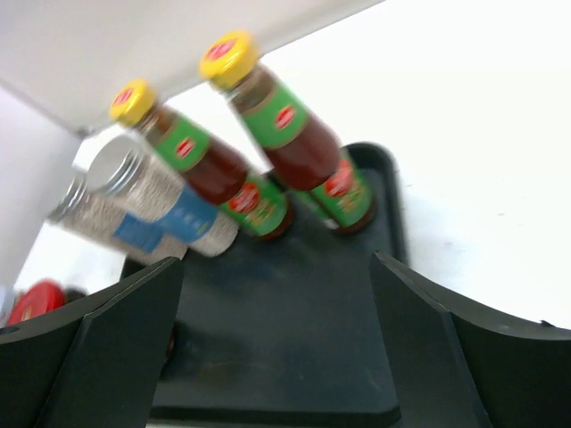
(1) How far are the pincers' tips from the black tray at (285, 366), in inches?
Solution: Roughly 7.0 inches.
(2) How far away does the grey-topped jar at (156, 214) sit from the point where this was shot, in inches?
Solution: Roughly 12.6 inches.
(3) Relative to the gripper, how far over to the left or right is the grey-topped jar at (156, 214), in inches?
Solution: Left: 4.5 inches.
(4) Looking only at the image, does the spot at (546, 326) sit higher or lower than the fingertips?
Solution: Lower.
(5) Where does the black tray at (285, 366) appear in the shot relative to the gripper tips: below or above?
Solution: Below.
